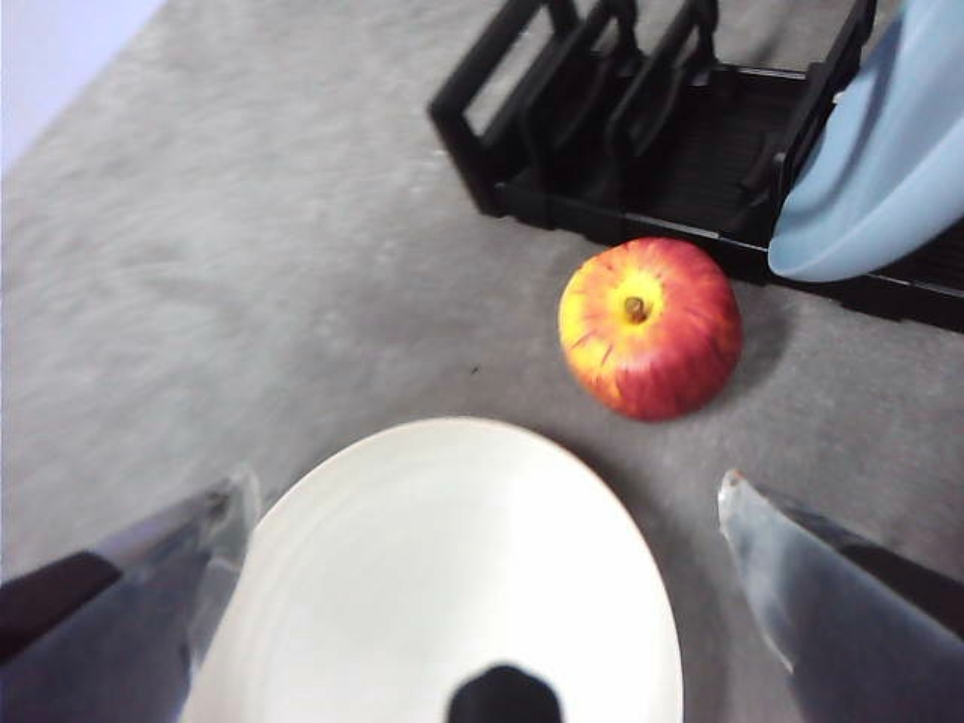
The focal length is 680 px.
Query: Which vertical rule-of-thirds line is the apple nearer to: left or right?
Result: Right.
Query: If this image were split down the middle into two tiles, which tile would lack the apple, right or left?
Result: Left.
